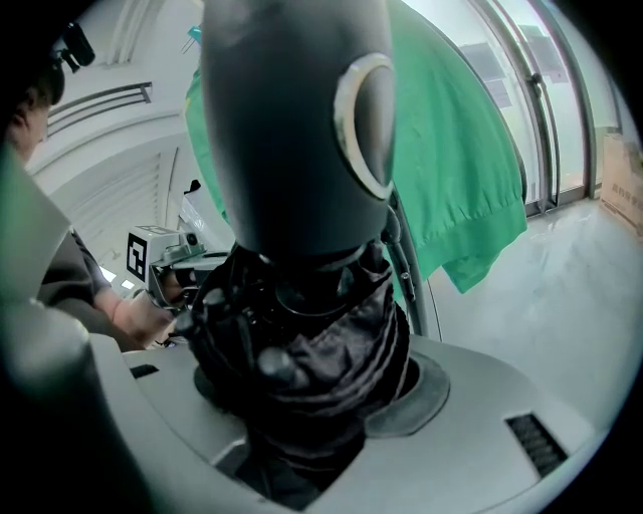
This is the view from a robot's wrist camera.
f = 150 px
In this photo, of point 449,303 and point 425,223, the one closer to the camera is point 425,223.
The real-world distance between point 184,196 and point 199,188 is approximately 16.6 centimetres.
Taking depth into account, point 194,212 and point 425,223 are 174.4 centimetres apart.
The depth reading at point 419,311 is 17.0 centimetres.
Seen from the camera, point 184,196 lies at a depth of 109.7 centimetres.
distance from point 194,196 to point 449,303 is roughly 232.4 centimetres
